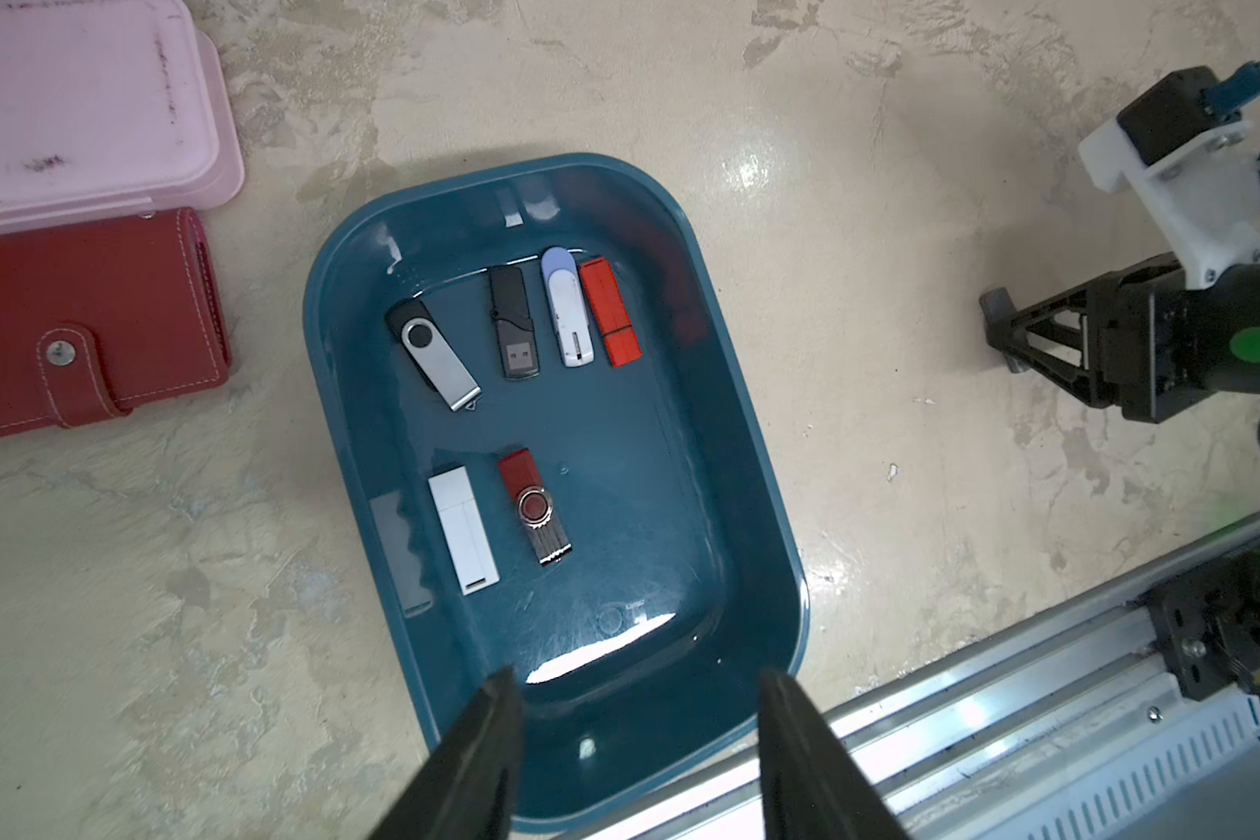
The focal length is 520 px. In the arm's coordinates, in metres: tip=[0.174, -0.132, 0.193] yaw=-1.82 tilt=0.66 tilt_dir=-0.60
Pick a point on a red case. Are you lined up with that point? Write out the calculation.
Red case: pixel (44, 332)
Spot straight below the gripper: (560, 563)
Error right in the image ≈ -0.214 m
Error up in the image ≈ 0.097 m
Image right, in the arm's axes = (cos(yaw), sin(yaw)) = (cos(-1.82), sin(-1.82)) = (-0.247, -0.969)
Image up, in the arm's axes = (-sin(yaw), cos(yaw)) = (0.969, -0.247)
Move = error right · image right + error up · image up = -0.214 · (-0.247, -0.969) + 0.097 · (0.969, -0.247) = (0.147, 0.183) m
Goal = tip + move = (0.174, -0.132) + (0.147, 0.183) = (0.321, 0.051) m
Length of the move = √(0.147² + 0.183²) = 0.235 m
Lined up (within 0.02 m)? 0.235 ≥ 0.02, so no
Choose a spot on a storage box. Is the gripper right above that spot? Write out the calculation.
Storage box: pixel (649, 451)
Spot straight below the gripper: (560, 563)
Error right in the image ≈ 0.047 m
Error up in the image ≈ 0.054 m
Image right, in the arm's axes = (cos(yaw), sin(yaw)) = (cos(-1.82), sin(-1.82)) = (-0.247, -0.969)
Image up, in the arm's axes = (-sin(yaw), cos(yaw)) = (0.969, -0.247)
Move = error right · image right + error up · image up = 0.047 · (-0.247, -0.969) + 0.054 · (0.969, -0.247) = (0.041, -0.059) m
Goal = tip + move = (0.174, -0.132) + (0.041, -0.059) = (0.215, -0.191) m
Length of the move = √(0.041² + (-0.059)²) = 0.072 m
Lined up (within 0.02 m)? 0.072 ≥ 0.02, so no
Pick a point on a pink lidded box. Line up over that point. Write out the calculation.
Pink lidded box: pixel (60, 98)
Spot straight below the gripper: (560, 563)
Error right in the image ≈ -0.211 m
Error up in the image ≈ 0.188 m
Image right, in the arm's axes = (cos(yaw), sin(yaw)) = (cos(-1.82), sin(-1.82)) = (-0.247, -0.969)
Image up, in the arm's axes = (-sin(yaw), cos(yaw)) = (0.969, -0.247)
Move = error right · image right + error up · image up = -0.211 · (-0.247, -0.969) + 0.188 · (0.969, -0.247) = (0.234, 0.158) m
Goal = tip + move = (0.174, -0.132) + (0.234, 0.158) = (0.408, 0.026) m
Length of the move = √(0.234² + 0.158²) = 0.282 m
Lined up before the move (within 0.02 m)? 0.282 ≥ 0.02, so no
